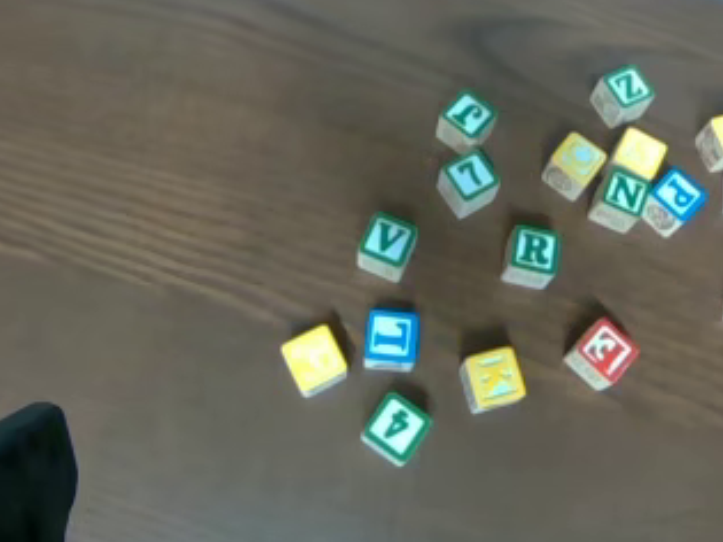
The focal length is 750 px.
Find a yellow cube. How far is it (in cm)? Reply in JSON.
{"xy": [311, 352], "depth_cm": 43.9}
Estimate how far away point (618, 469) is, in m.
0.46
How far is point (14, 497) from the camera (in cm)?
8.3
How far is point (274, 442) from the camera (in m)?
0.45
